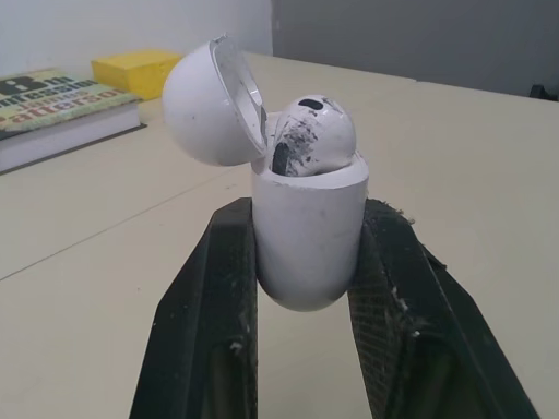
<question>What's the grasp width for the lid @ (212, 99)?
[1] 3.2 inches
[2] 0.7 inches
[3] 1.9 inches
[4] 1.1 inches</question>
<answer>2</answer>
